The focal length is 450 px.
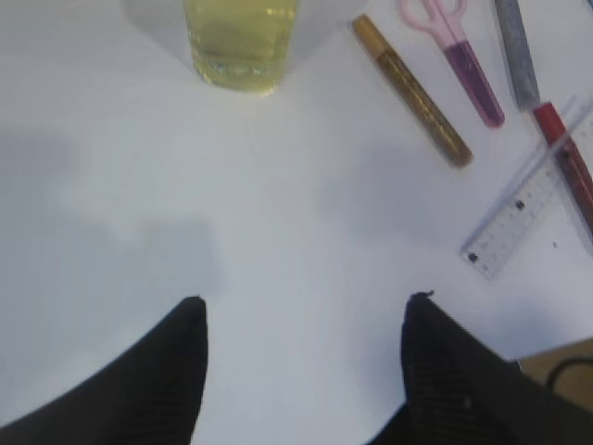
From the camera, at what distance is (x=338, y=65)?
0.322m

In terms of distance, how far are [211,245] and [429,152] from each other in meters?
0.162

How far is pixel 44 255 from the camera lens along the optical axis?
27.2 centimetres

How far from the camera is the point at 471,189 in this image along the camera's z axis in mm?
319

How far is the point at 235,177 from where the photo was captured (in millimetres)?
297

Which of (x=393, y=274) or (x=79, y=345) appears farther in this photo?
(x=393, y=274)

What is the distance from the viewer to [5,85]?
0.941 feet

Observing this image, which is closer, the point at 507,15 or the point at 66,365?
the point at 66,365

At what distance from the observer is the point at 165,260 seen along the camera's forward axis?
0.922 ft

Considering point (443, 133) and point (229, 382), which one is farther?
point (443, 133)

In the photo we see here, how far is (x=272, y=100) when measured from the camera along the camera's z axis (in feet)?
1.017

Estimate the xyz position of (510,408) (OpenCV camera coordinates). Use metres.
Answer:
(0.033, 0.031, 0.071)

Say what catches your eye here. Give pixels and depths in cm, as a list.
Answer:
- gold glue [410, 89]: 31.4 cm

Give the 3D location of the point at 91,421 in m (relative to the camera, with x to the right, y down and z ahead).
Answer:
(-0.030, 0.031, 0.066)

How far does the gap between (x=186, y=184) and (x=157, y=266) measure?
54mm

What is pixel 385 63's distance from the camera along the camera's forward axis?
0.317 m

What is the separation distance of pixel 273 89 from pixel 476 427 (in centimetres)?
26.6

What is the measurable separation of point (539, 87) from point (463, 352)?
0.312 meters
